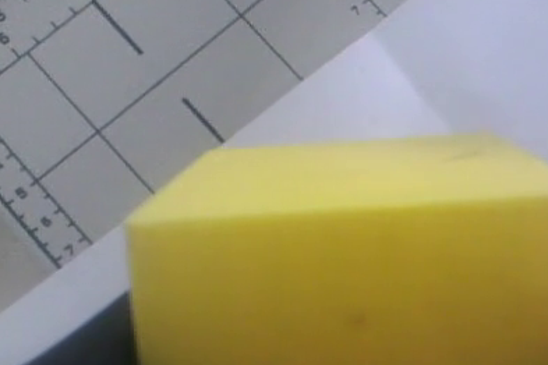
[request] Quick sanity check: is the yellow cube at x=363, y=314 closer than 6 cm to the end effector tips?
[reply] yep
